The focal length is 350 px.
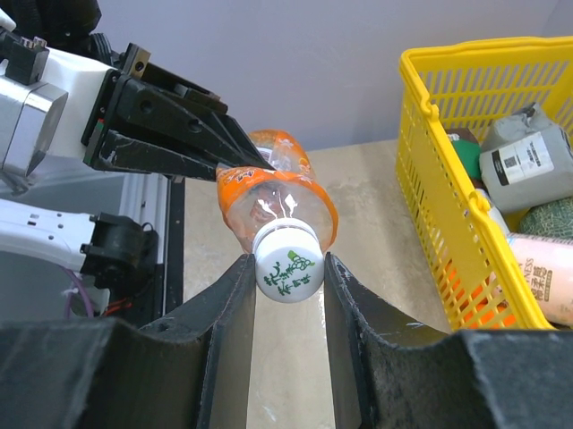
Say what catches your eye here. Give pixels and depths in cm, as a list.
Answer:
- whitish cap [288,261]: 13.8 cm

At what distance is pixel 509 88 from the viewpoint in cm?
57.6

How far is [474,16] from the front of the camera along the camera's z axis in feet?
1.987

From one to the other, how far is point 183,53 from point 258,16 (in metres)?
0.138

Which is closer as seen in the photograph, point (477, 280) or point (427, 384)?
point (427, 384)

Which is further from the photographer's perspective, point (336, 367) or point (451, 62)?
point (451, 62)

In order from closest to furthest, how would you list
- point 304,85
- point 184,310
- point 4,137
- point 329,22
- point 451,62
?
point 184,310 < point 4,137 < point 451,62 < point 329,22 < point 304,85

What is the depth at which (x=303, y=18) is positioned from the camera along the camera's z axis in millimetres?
568

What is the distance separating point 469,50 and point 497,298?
1.238 ft

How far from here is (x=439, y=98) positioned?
1.913 ft

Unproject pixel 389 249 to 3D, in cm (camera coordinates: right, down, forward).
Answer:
(16.4, 5.1, 60.5)

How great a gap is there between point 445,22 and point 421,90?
0.799 feet

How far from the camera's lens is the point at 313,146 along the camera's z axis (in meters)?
0.791

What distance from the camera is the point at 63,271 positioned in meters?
0.597

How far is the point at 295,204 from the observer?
0.574 feet

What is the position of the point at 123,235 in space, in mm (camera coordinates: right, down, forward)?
(-233, 21, 478)

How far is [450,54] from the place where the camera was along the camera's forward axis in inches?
20.56

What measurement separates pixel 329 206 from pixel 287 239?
6.0cm
